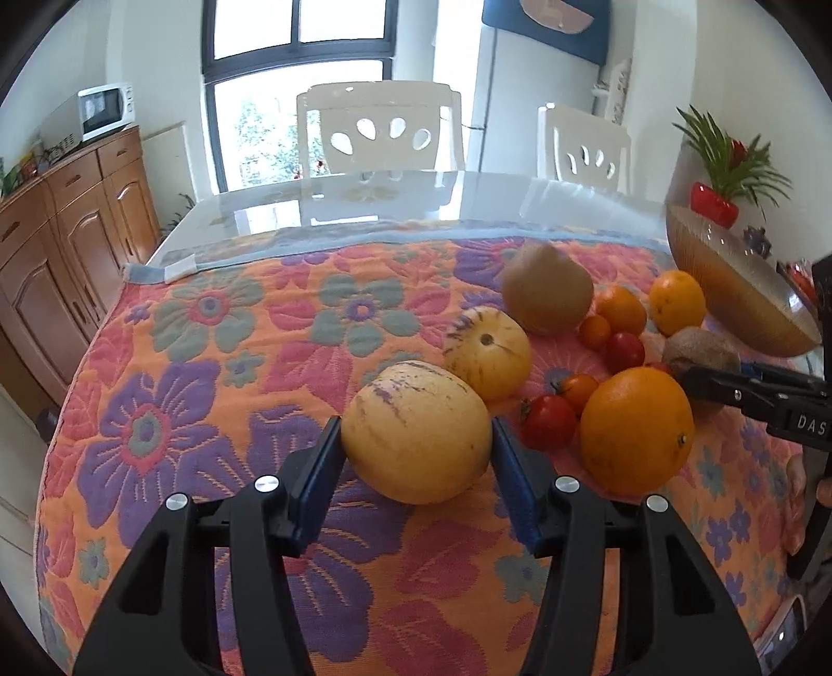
Input: What's the actual width across the pale yellow melon?
Output: 0.048 m
Input: Give me the range from the camera to the table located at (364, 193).
Output: 0.397 m
Input: Work out which of the red tomato and the pale yellow melon is closer to the camera.
Output: The pale yellow melon
Input: How far is the flowered cloth from where the picture was taken?
Output: 0.162 m
